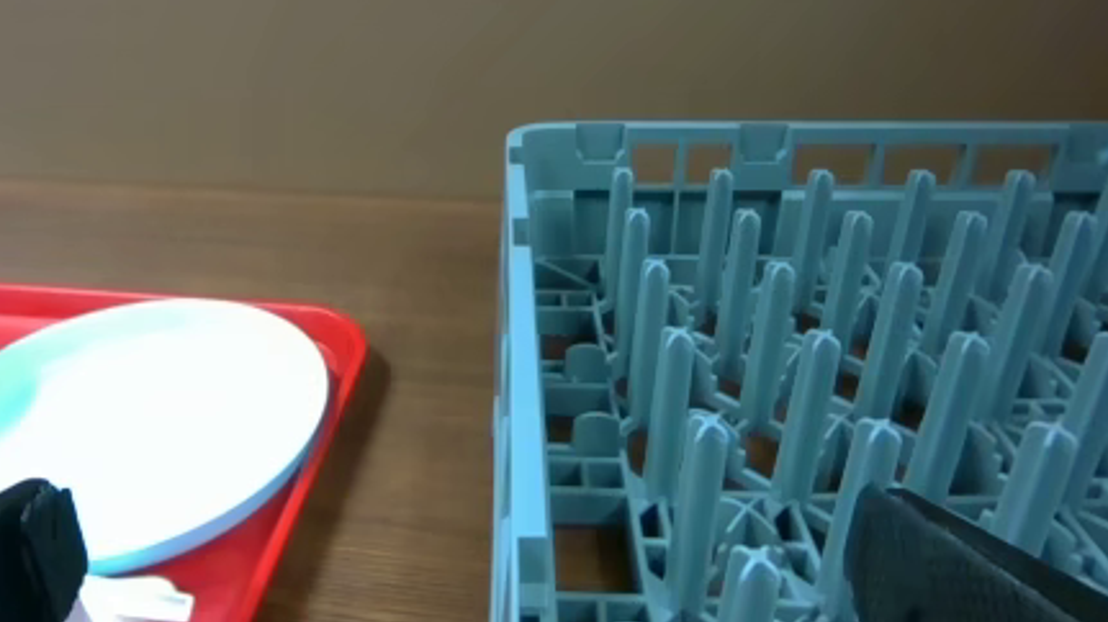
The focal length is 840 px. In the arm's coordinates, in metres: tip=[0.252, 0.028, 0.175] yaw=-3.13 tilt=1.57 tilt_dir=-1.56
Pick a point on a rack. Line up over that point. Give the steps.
Rack: pixel (885, 350)
Going straight down, the gripper lands: below the image
Gap right in the image ~ 0.181 m
Gap up in the image ~ 0.233 m
Image right, in the arm's axes = (cos(yaw), sin(yaw)) = (cos(-3.13), sin(-3.13)) = (-1.000, -0.012)
Image up, in the arm's axes = (-sin(yaw), cos(yaw)) = (0.012, -1.000)
Move = gap right * image right + gap up * image up = 0.181 * (-1.000, -0.012) + 0.233 * (0.012, -1.000) = (-0.178, -0.235) m
Target = tip + move = (0.252, 0.028) + (-0.178, -0.235) = (0.074, -0.207) m
Distance to move = sqrt((-0.178)**2 + (-0.235)**2) = 0.295 m
Lined up before moving (within 0.02 m)? 0.295 >= 0.02, so no
